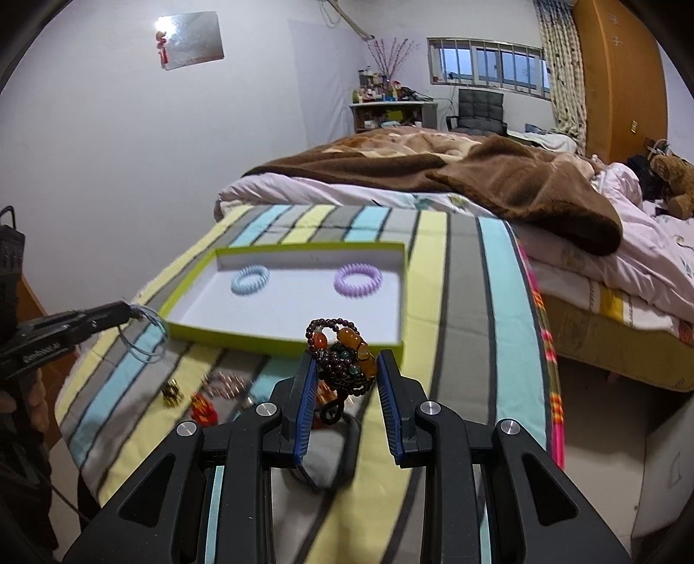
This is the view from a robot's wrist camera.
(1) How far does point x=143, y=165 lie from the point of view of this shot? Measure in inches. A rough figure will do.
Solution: That's 36 inches.
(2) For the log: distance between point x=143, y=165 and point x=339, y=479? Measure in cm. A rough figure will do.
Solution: It's about 146 centimetres.
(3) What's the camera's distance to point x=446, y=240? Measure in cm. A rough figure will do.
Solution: I'd estimate 37 centimetres.
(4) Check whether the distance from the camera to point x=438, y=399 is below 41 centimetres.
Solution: Yes
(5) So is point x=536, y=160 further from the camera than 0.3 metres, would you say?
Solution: Yes
